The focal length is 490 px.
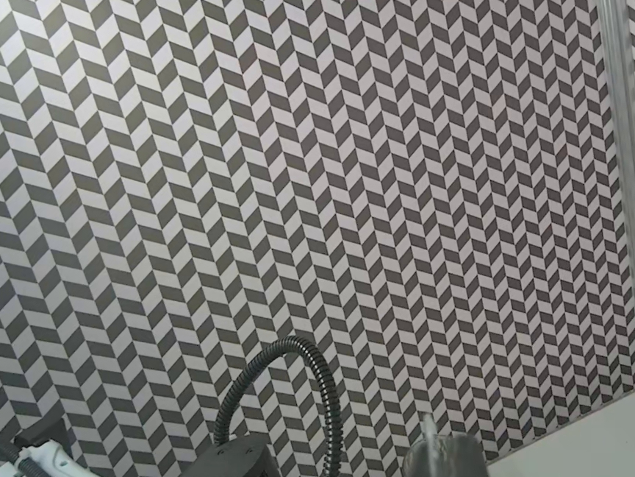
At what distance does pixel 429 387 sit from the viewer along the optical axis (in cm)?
80.8

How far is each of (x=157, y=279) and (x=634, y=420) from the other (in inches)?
31.03

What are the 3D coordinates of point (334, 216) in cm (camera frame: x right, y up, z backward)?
(3.1, 3.0, -72.6)

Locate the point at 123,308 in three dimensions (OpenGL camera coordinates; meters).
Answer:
(-0.243, -0.082, -0.724)

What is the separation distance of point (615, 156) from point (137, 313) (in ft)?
2.516

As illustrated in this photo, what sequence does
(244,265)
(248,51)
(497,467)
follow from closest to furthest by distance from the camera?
(248,51)
(244,265)
(497,467)

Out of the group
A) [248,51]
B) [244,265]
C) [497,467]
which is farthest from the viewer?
[497,467]

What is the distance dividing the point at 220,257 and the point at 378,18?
1.248ft

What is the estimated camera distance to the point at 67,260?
2.306 feet

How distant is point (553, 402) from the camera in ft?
2.761

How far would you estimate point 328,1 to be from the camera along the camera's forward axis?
2.154ft

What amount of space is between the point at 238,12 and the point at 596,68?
0.557m

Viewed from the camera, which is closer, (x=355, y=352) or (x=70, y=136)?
(x=70, y=136)

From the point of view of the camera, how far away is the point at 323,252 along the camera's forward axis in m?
0.736

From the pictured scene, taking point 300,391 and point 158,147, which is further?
point 300,391

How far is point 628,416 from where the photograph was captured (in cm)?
80.1

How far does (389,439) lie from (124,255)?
47.1cm

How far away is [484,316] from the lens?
31.12 inches

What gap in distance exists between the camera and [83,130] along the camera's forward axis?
0.668 metres

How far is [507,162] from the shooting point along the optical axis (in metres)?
0.735

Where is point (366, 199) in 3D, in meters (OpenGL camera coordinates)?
(0.079, 0.054, -0.725)

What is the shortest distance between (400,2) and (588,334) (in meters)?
0.617

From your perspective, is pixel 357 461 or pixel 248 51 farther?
pixel 357 461
